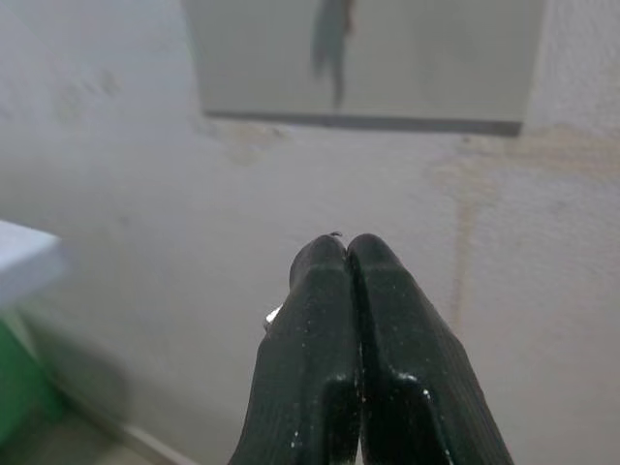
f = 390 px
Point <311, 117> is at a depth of 0.311 metres.
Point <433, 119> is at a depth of 0.264 metres.
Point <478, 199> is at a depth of 0.274 metres.
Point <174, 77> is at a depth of 0.372 metres.
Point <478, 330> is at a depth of 0.321 metres.
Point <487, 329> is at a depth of 0.316 metres.
